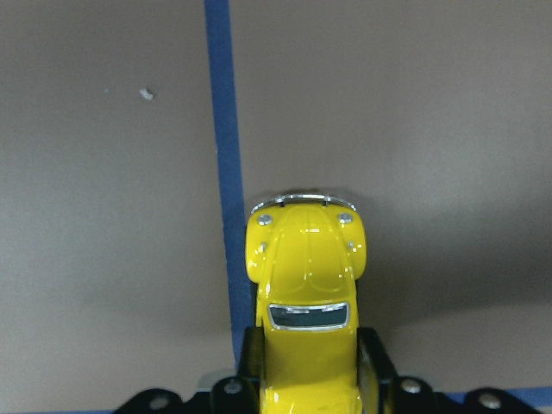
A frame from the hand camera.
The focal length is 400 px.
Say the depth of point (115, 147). Around 17.0 cm.
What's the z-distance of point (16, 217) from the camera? Roughly 17.5 cm from the viewpoint.
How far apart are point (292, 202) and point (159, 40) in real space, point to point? Close to 8.7 cm.
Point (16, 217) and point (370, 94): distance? They're about 16.3 cm apart.
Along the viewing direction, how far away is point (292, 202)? Close to 17.2 cm.
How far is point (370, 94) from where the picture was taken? About 16.7 cm from the camera.
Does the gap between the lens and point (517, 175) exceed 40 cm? no
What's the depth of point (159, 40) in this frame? 16.4 cm, roughly.
